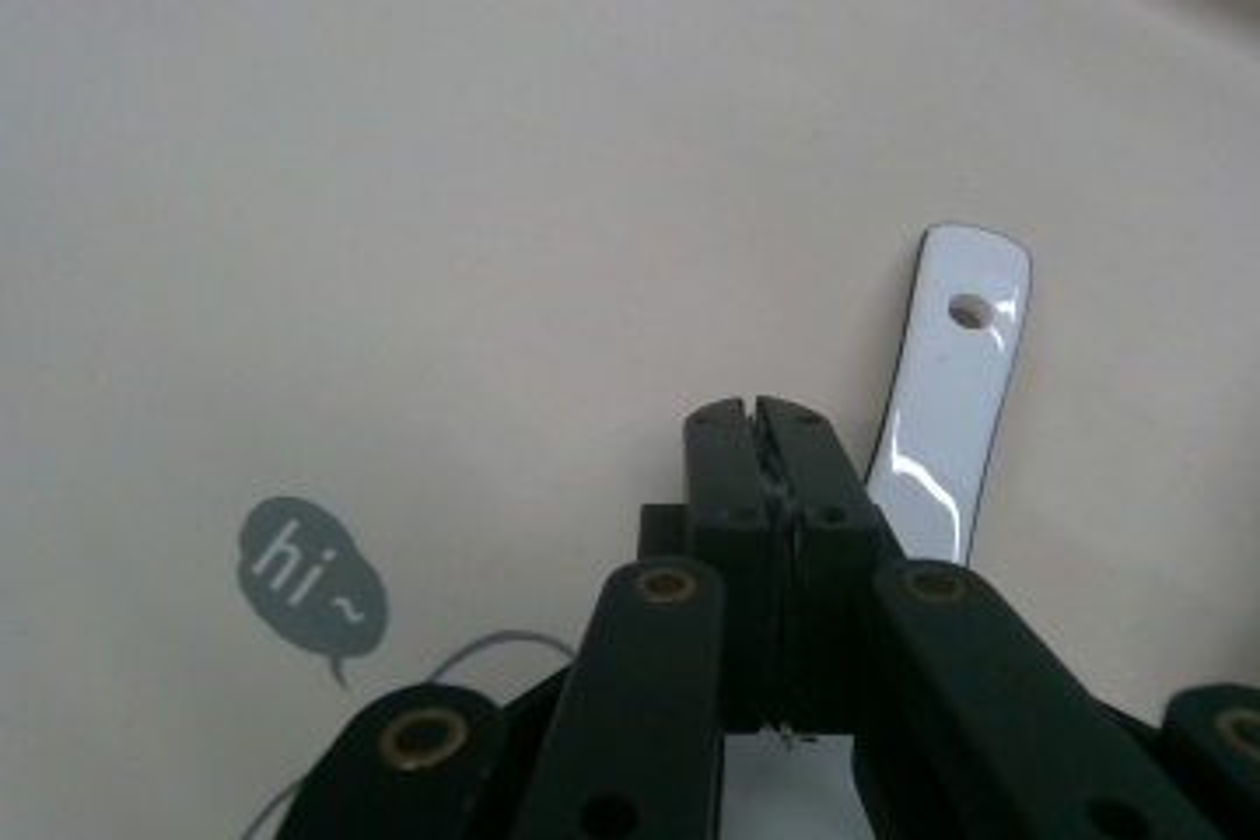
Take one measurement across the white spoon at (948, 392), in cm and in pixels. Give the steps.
True span ≈ 1.7 cm
Opposite edges: (894, 380), (1000, 404)
Span in pixels = √((1000 - 894)² + (404 - 380)²) = 109 px
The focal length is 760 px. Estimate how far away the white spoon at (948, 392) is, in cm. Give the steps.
Distance from the camera = focal length × true span / span in pixels = 760 × 1.7 / 109 = 11.9 cm
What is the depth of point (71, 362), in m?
0.141
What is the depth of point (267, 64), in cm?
15.9
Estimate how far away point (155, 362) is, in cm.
13.9
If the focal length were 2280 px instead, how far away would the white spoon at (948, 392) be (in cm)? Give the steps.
Distance from the camera = focal length × true span / span in pixels = 2280 × 1.7 / 109 = 35.6 cm
